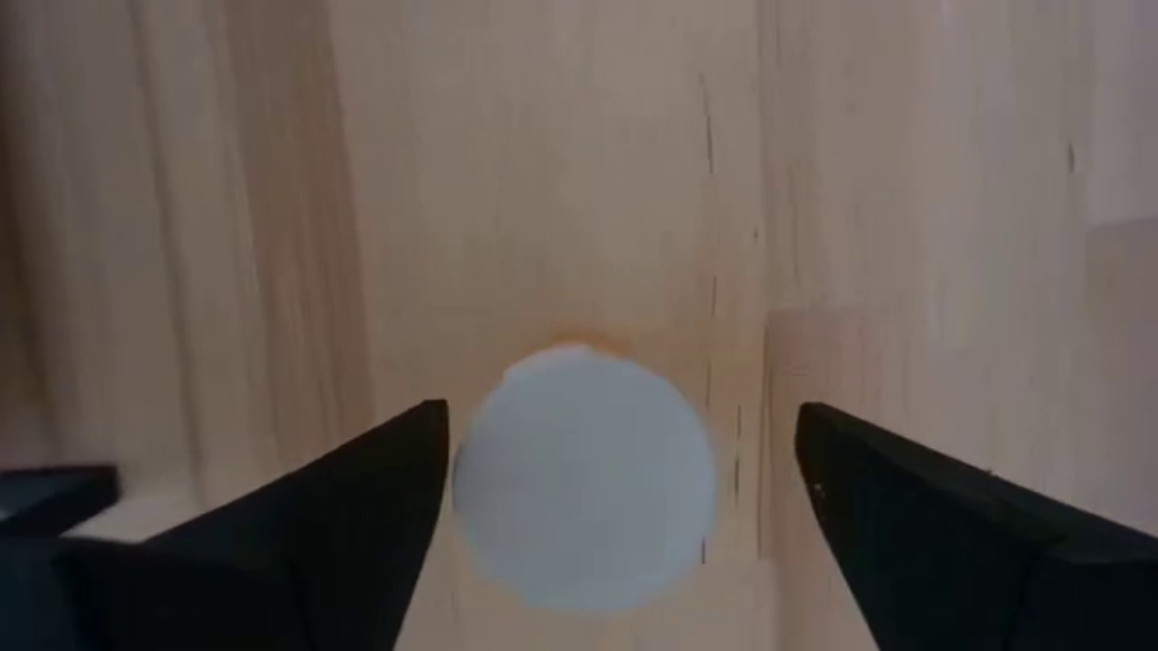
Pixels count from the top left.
In the real world, how wide is the cap (cm)? Reply in plain English.
I'd estimate 4.4 centimeters.
How far from the camera would you say the cap is (cm)? Reply in plain English.
Roughly 9.4 centimeters.
